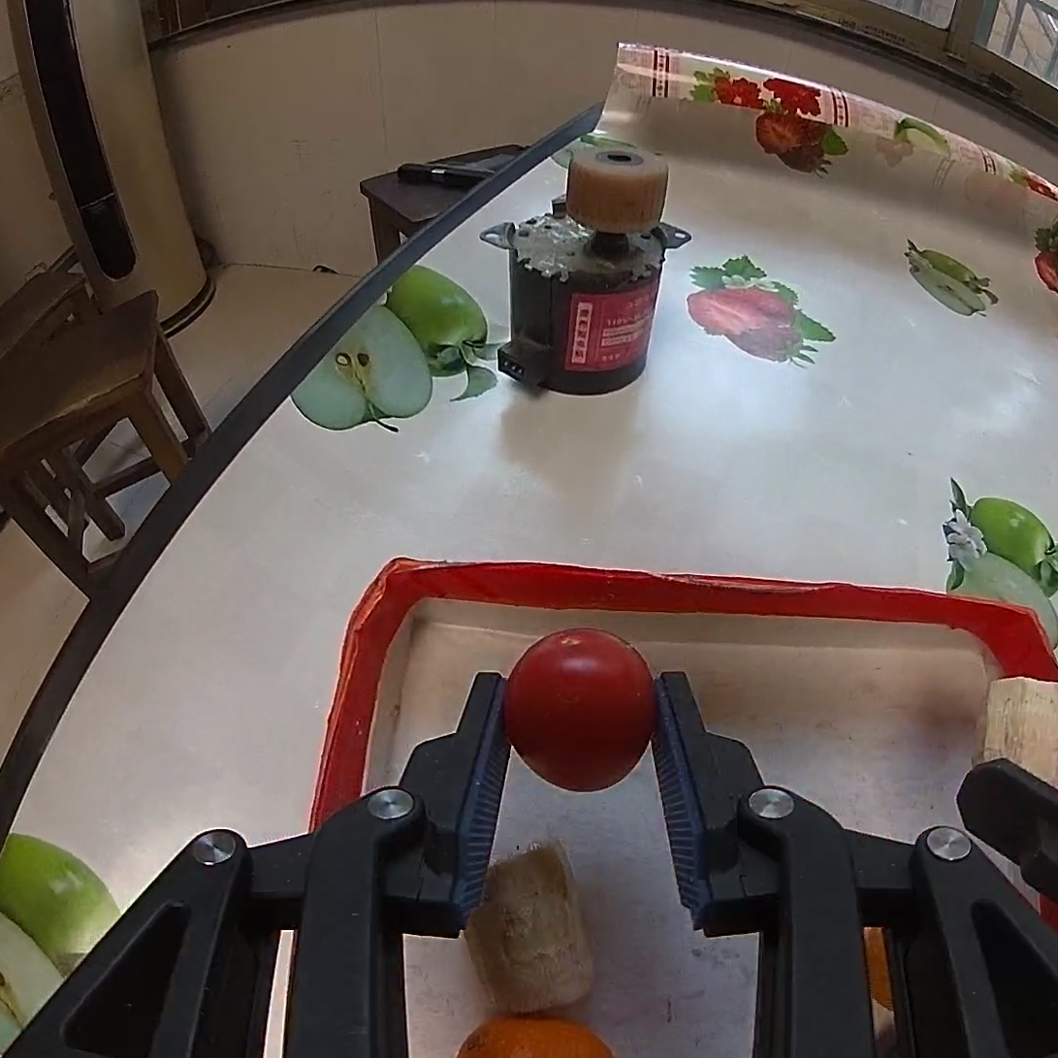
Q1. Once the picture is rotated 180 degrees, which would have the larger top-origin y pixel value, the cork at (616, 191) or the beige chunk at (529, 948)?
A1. The cork

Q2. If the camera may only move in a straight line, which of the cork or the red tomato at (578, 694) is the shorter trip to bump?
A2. The red tomato

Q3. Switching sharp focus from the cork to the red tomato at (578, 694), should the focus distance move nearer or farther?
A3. Nearer

